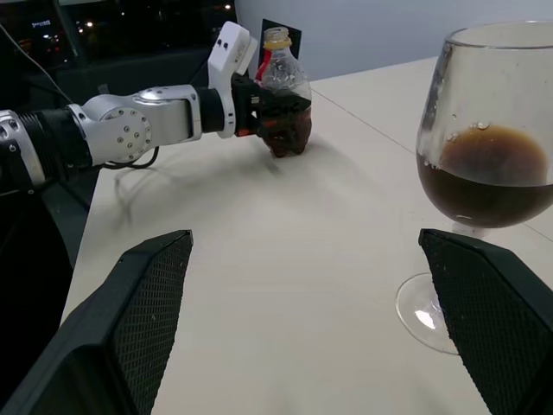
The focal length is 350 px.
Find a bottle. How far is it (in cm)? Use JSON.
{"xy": [285, 129], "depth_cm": 42.2}
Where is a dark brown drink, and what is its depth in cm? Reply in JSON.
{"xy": [488, 183], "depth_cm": 14.7}
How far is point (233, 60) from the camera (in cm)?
37.5
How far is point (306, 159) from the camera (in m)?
0.439
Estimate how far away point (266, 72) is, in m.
0.416
